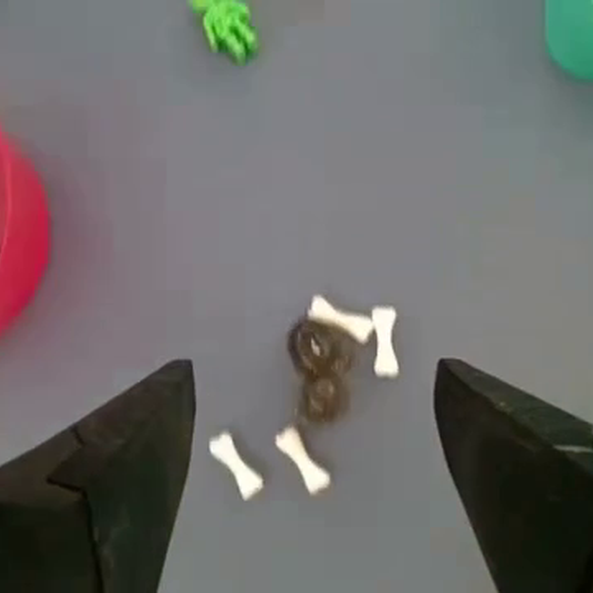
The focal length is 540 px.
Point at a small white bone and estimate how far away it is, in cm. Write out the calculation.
Pixel: (223, 445)
Opposite edges: (216, 437), (256, 493)
Size in the image = sqrt((256 - 216)**2 + (493 - 437)**2) = 69 px
Physical size ~ 2.6 cm
Depth = focal length * physical size / size in the image = 540 * 2.6 / 69 = 20.3 cm
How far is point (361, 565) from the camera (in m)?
0.199
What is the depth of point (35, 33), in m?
0.234
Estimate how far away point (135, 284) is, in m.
0.218
